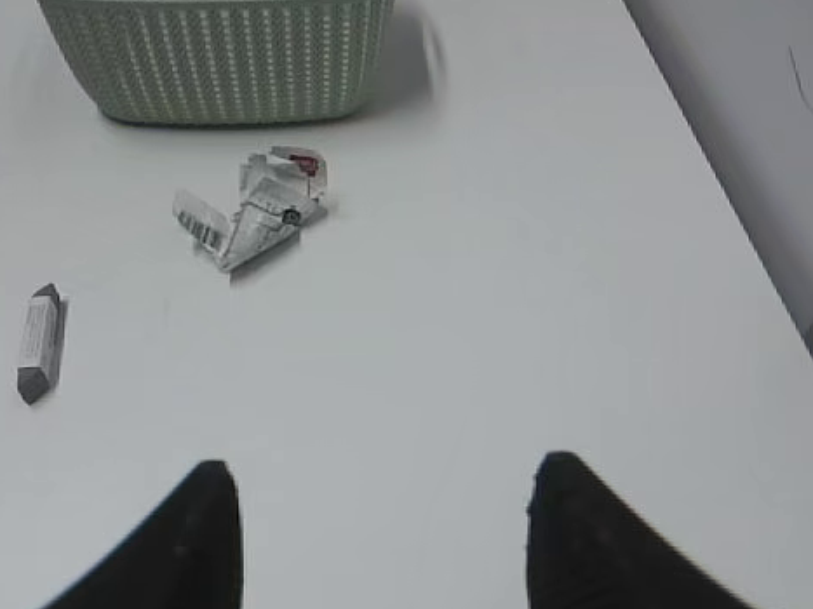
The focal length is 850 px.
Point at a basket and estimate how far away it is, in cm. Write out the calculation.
Location: (211, 40)
Edges: (58, 44), (383, 44)
Size in pixels = 383 - 58 = 325 px
Physical size ≈ 17.7 cm
Depth = focal length * physical size / size in pixels = 850 * 17.7 / 325 = 46.3 cm
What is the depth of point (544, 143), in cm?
51.0
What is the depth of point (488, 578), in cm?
34.0
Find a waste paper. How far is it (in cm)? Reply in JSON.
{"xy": [253, 207], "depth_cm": 44.7}
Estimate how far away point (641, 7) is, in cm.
62.8
